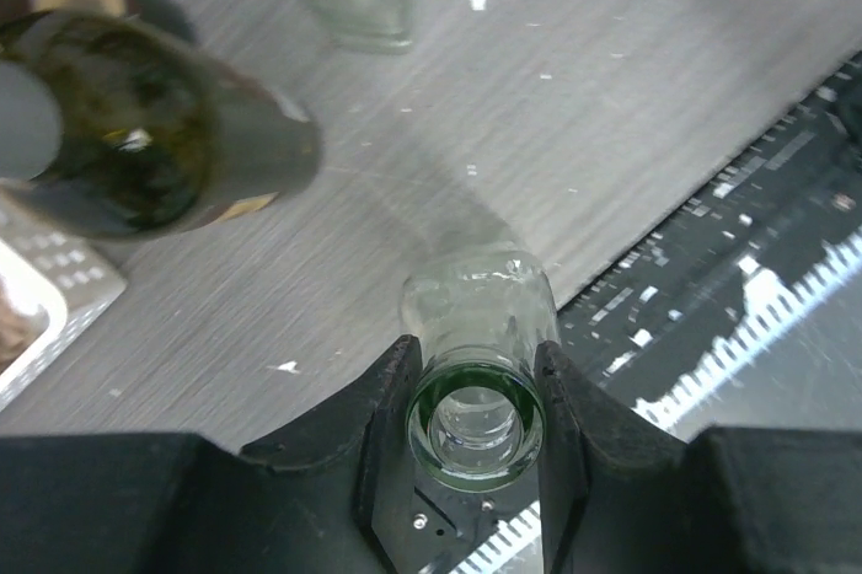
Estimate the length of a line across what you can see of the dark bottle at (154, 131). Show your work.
Real span ≈ 6.6 cm
Edges: (130, 21), (176, 230)
Span in pixels = √((176 - 130)² + (230 - 21)²) = 214 px
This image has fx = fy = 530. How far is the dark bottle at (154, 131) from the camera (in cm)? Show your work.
Distance from the camera = focal length × real span / span in pixels = 530 × 6.6 / 214 = 16.3 cm
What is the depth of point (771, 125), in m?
0.376
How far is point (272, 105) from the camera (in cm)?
24.6
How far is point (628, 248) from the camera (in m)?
0.387
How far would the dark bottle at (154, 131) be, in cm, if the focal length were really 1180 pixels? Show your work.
Distance from the camera = focal length × real span / span in pixels = 1180 × 6.6 / 214 = 36.4 cm
